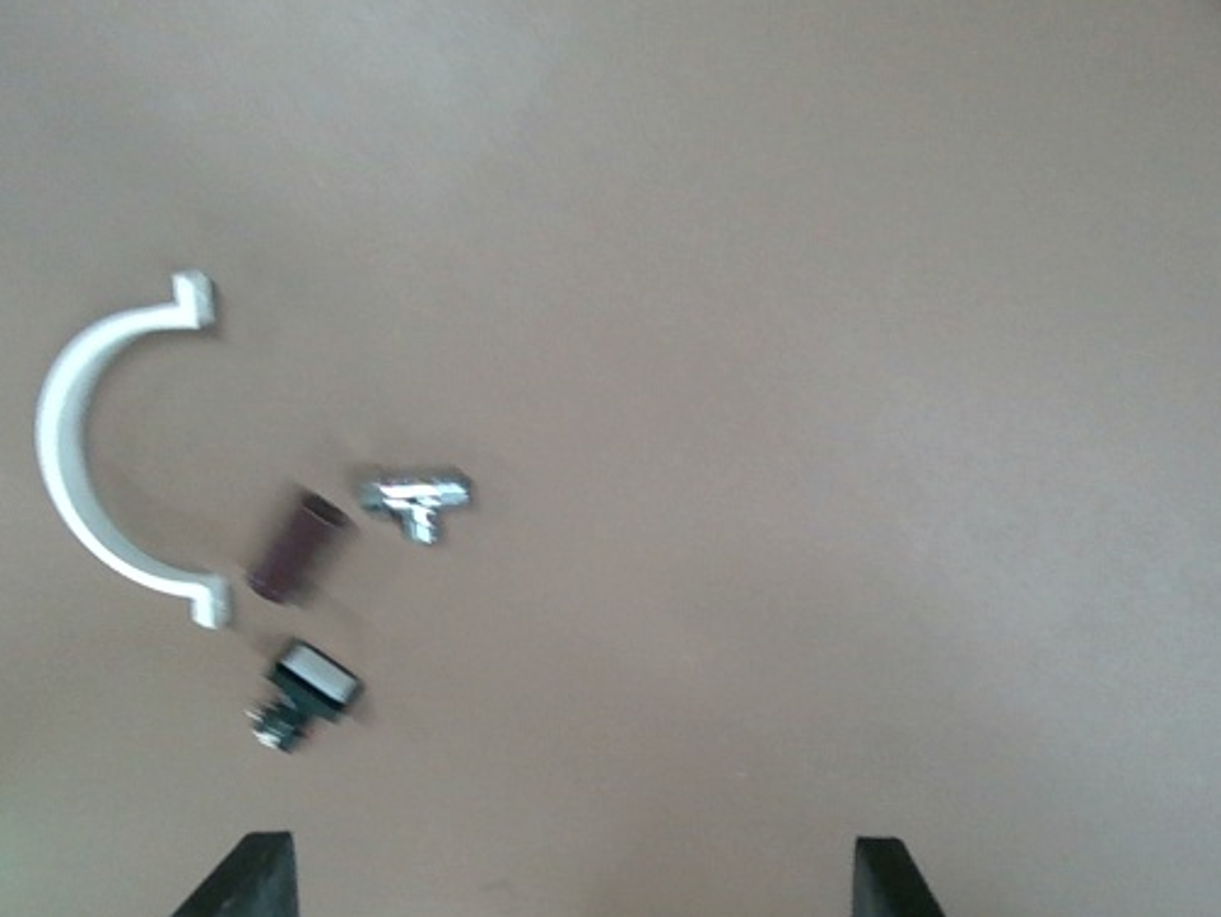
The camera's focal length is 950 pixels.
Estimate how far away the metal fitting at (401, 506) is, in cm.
53.4
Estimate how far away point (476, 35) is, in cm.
49.6
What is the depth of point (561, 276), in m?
0.53
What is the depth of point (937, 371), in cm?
53.8
